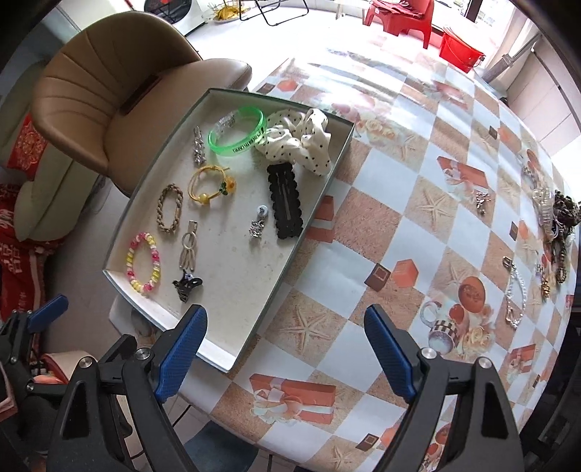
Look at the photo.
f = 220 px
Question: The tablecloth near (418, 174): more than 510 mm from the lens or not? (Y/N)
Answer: N

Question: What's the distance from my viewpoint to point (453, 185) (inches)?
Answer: approximately 9.0 in

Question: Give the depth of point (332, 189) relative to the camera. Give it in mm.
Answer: approximately 242 mm

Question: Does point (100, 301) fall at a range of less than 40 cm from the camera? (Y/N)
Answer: N

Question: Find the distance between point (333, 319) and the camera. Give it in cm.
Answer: approximately 21.2 cm

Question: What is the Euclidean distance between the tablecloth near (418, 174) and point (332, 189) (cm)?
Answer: approximately 11.4 cm

